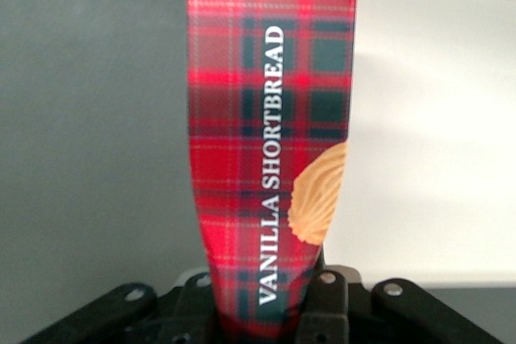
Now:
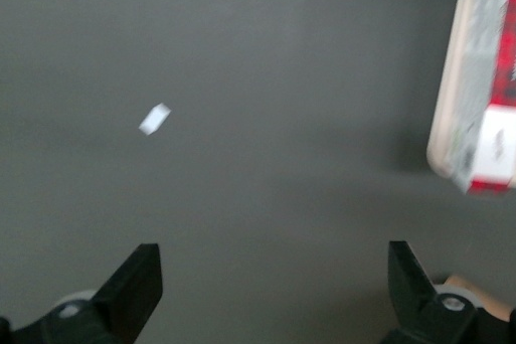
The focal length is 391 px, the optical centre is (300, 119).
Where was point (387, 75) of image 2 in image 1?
[168, 145]
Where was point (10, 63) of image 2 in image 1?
out of view
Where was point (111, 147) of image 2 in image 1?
out of view
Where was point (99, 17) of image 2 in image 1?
out of view
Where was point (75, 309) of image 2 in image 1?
on the gripper
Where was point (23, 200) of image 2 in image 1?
out of view
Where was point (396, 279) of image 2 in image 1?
on the gripper
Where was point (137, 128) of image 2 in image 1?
out of view
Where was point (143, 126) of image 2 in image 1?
out of view
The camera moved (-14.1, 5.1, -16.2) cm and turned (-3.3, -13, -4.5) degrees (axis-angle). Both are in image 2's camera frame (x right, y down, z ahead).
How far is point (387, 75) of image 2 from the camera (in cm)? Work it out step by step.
Match in image 1: (168, 145)
Lens distortion: small
Corrected for the turn = (168, 145) rotated by (3.3, 13, 4.5) degrees = (261, 115)
Parallax in x = 261 − 387 = -126 px
Pixels from centre = 261 − 300 = -39 px
Depth = (focal length × move right − pixels from centre × move ahead) ÷ parallax = (391 × (-14.1) − (-39) × (-16.2)) ÷ (-126) = (-5513.1 − 631.8) ÷ (-126) = -6144.9 ÷ (-126) = 48.8 cm
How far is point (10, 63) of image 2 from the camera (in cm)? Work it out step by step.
Match in image 1: out of view, so can't triangulate
Depth ≈ 51.5 cm
